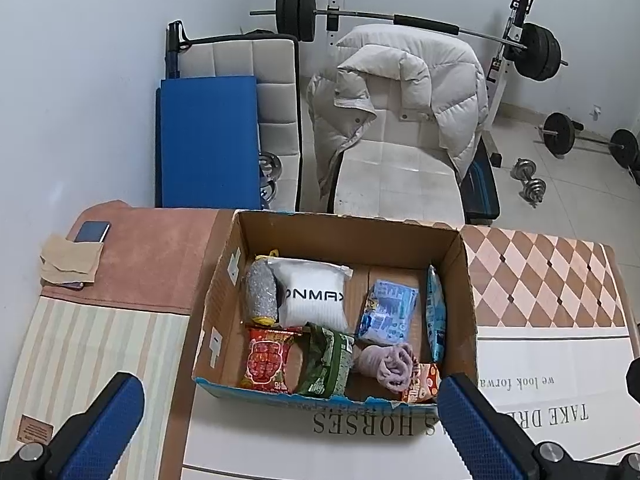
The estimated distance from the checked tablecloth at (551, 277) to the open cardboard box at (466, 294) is 29.5 centimetres.
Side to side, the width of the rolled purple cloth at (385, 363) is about 5.2 centimetres.
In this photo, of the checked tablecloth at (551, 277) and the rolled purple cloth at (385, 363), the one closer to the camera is the rolled purple cloth.
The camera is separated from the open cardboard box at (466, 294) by 44.6 centimetres.
